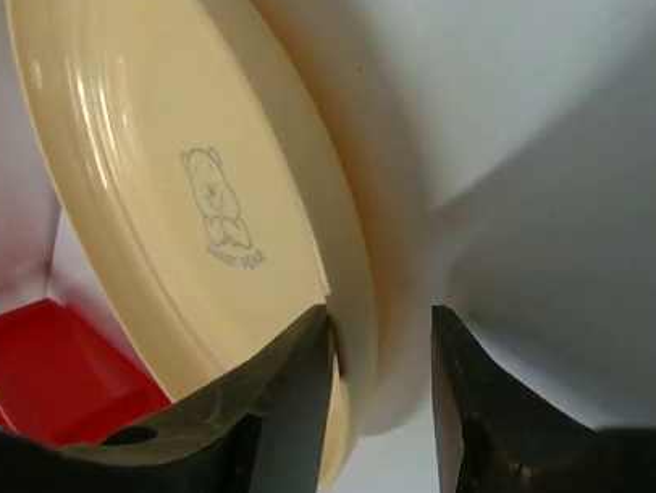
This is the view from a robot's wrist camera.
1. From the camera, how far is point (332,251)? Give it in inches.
5.4
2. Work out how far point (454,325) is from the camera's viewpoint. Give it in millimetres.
124
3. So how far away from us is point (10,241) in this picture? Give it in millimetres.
497
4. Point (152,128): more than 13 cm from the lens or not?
yep
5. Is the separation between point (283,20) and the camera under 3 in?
nope
